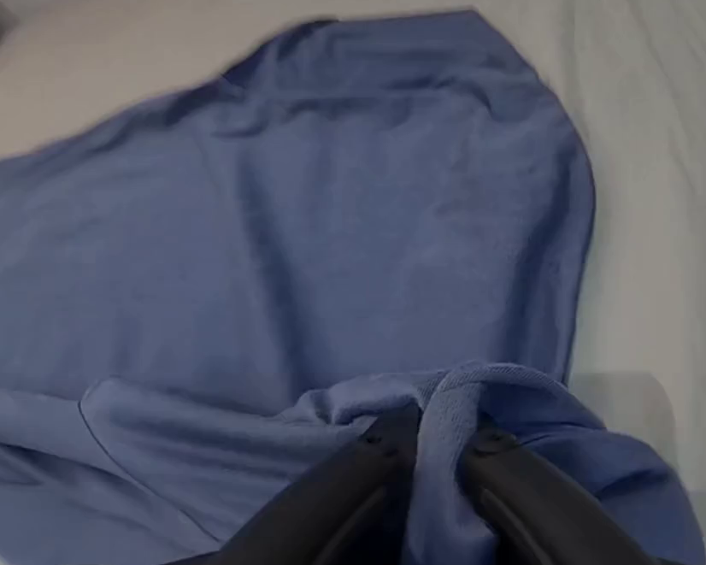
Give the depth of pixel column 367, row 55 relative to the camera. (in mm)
About 315 millimetres

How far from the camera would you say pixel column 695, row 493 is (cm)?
About 13 centimetres

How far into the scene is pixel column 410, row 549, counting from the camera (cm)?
About 9 centimetres

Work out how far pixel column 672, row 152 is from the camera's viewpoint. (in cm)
About 20 centimetres

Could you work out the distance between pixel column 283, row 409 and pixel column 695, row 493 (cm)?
About 15 centimetres

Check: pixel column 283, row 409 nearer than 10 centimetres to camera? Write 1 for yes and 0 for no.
0

